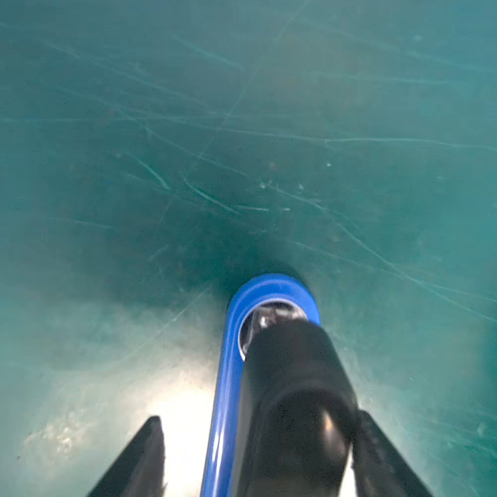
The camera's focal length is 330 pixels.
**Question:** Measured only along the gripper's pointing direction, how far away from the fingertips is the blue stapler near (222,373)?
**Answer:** Around 3.0 cm to go.

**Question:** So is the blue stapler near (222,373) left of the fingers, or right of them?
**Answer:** My answer: left.

